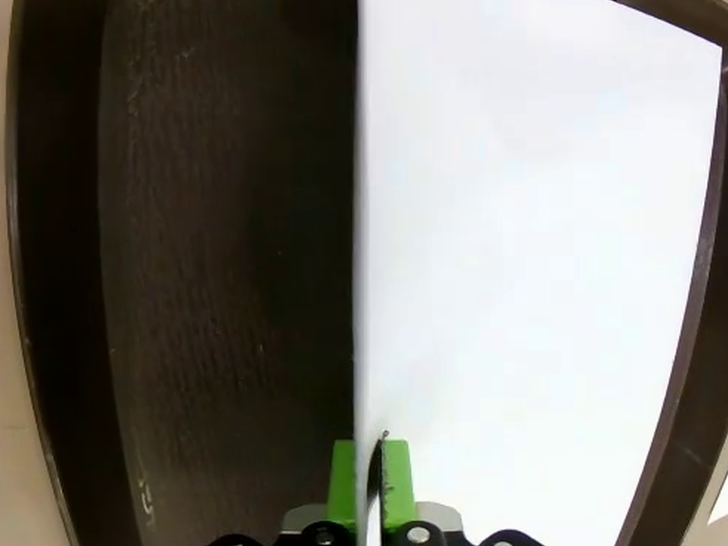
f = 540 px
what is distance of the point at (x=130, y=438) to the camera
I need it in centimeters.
15.5 cm
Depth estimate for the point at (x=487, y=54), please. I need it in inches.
5.9 in
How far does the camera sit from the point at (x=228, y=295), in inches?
6.1 in
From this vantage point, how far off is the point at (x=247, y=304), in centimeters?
15.7 cm
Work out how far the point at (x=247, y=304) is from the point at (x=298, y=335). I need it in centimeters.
1.9 cm
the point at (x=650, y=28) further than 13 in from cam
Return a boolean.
false
